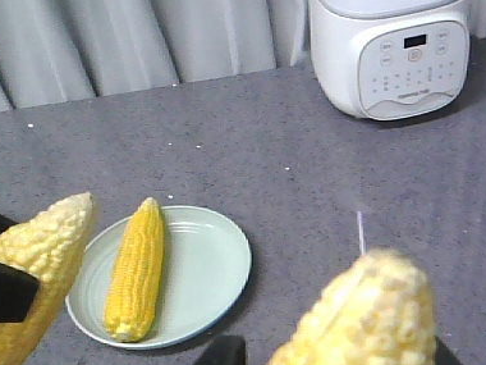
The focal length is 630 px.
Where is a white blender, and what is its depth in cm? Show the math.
Pixel: (390, 27)
Edge pixels: (310, 29), (470, 29)
Size in the image = 470 - 310 = 160 px
Real size ≈ 21.3 cm
Depth = focal length * real size / size in the image = 630 * 21.3 / 160 = 83.9 cm
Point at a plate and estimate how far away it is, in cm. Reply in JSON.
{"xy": [211, 274], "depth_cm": 69.2}
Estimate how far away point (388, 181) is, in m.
0.79
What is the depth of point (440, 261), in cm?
69.1
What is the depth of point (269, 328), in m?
0.64
